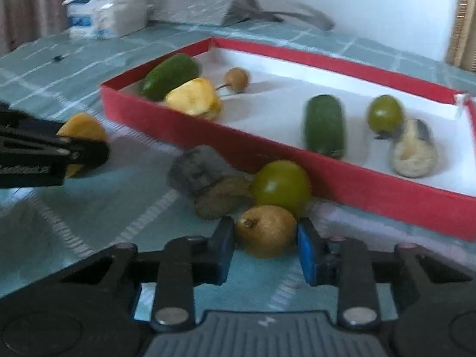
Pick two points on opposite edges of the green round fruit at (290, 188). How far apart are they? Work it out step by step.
True size ≈ 3.3 cm
Endpoints: (255, 176), (311, 195)
Size in the image = √((311 - 255)² + (195 - 176)²) = 59 px
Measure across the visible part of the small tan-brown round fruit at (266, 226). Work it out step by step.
True size ≈ 2.4 cm
Endpoints: (266, 205), (266, 258)
Size in the image = 258 - 205 = 53 px
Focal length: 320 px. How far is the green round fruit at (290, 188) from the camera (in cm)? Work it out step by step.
Depth = focal length × true size / size in the image = 320 × 3.3 / 59 = 17.9 cm
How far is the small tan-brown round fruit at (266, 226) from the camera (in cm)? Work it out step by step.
Depth = focal length × true size / size in the image = 320 × 2.4 / 53 = 14.5 cm
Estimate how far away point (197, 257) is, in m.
0.089
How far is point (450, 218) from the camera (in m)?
0.169
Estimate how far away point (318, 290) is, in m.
0.148
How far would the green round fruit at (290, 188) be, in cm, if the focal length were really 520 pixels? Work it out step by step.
Depth = focal length × true size / size in the image = 520 × 3.3 / 59 = 29.1 cm
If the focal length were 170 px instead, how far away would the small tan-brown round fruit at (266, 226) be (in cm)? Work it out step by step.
Depth = focal length × true size / size in the image = 170 × 2.4 / 53 = 7.7 cm
